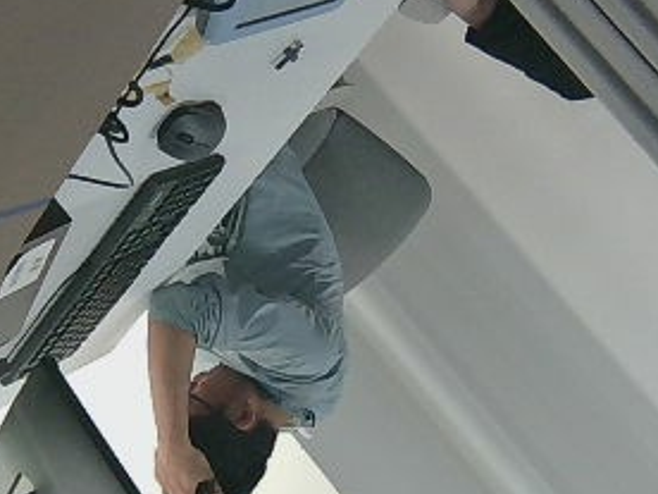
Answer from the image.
I'd like the distance from the camera to pixel (x=184, y=328).
1) 1.70 m 2) 6.39 m 3) 3.30 m 4) 12.40 m
1
What is the depth value of pixel (x=10, y=130)?
1) 0.32 m 2) 0.47 m 3) 0.70 m 4) 1.03 m
3
Find out if pixel (x=332, y=32) is farther than 3 m from the camera
1) Yes 2) No
2
Find the distance between pixel (x=65, y=447) and pixel (x=332, y=32).
1) 0.33 m 2) 0.57 m
2
